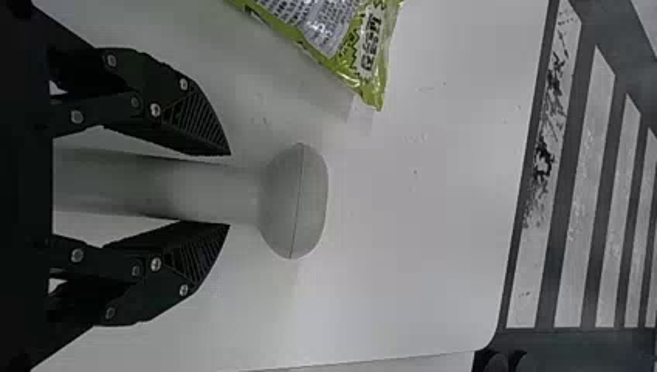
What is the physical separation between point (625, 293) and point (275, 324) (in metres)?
4.623

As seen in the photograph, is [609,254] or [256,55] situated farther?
[609,254]

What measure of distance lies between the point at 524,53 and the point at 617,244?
3.877 meters

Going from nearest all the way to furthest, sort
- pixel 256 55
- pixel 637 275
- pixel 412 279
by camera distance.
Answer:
1. pixel 256 55
2. pixel 412 279
3. pixel 637 275

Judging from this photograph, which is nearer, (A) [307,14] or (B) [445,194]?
(A) [307,14]

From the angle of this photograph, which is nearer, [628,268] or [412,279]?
[412,279]

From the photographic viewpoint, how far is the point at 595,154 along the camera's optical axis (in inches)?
110.27

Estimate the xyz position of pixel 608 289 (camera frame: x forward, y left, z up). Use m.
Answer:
(3.169, -2.606, -0.994)

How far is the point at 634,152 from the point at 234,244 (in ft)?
15.069

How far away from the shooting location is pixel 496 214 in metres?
0.426

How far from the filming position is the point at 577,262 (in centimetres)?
266.7

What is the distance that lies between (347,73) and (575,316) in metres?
3.349

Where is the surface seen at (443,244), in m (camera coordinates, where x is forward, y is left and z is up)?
(0.365, -0.119, -0.065)

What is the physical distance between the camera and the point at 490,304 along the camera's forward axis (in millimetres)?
429

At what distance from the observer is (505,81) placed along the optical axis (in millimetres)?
426

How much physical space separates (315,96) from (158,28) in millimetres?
111

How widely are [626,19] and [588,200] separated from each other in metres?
1.843

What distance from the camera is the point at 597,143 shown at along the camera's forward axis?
282.4 centimetres

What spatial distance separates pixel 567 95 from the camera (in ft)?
7.923

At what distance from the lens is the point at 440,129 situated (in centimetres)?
35.1

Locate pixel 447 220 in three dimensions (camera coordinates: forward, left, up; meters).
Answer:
(0.365, -0.123, -0.040)

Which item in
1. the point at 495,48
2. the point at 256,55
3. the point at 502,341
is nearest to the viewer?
the point at 256,55

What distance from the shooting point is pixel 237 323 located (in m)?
0.230
